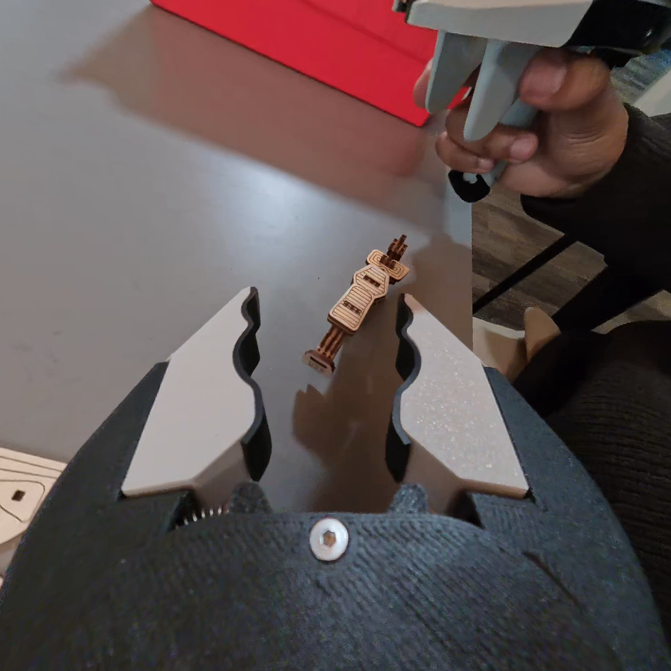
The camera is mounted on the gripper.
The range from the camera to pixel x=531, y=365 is 0.28m.
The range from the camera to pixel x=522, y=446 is 0.07m.
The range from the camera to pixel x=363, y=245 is 0.22m.
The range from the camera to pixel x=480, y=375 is 0.09m.
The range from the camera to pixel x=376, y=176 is 0.26m.
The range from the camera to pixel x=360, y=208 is 0.24m.
